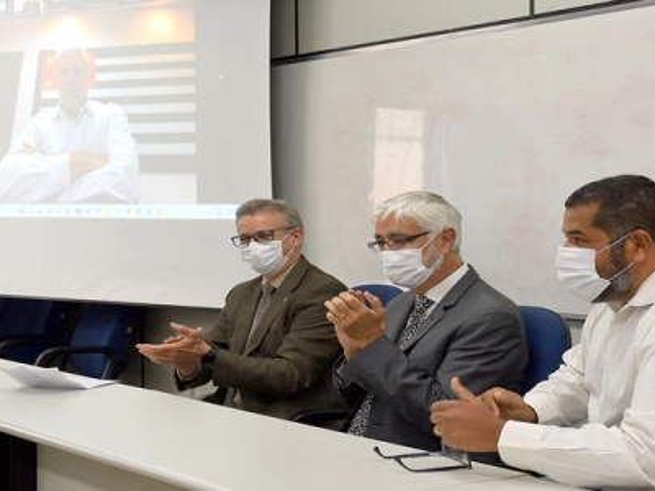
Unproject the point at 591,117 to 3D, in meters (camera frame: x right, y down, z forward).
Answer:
(0.80, -0.39, 3.14)

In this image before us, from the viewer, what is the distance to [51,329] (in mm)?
5046

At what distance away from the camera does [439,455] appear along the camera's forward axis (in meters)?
2.00

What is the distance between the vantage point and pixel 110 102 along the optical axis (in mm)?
4698

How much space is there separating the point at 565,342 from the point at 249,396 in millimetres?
1116

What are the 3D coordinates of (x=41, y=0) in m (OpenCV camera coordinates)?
(-1.33, -1.14, 4.95)

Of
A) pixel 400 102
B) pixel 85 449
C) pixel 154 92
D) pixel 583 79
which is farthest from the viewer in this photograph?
pixel 154 92

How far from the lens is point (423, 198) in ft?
9.63

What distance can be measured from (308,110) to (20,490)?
6.96 feet

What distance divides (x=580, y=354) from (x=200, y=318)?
2595 mm

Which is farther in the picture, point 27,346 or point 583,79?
point 27,346

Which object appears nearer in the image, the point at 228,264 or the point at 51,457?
the point at 51,457

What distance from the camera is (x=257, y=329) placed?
10.9 feet

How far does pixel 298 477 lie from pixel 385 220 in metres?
1.21

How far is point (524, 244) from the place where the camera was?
3336 millimetres

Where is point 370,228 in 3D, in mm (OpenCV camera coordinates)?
(163, -64, 3913)

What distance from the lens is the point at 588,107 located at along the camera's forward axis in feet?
10.3

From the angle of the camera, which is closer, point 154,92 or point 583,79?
point 583,79

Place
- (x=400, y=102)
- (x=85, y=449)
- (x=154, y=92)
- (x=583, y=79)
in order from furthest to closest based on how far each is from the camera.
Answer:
(x=154, y=92) → (x=400, y=102) → (x=583, y=79) → (x=85, y=449)

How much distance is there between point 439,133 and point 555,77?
0.53 m

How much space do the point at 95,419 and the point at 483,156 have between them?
163 centimetres

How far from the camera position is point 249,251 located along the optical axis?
3428 mm

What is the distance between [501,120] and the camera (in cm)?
341
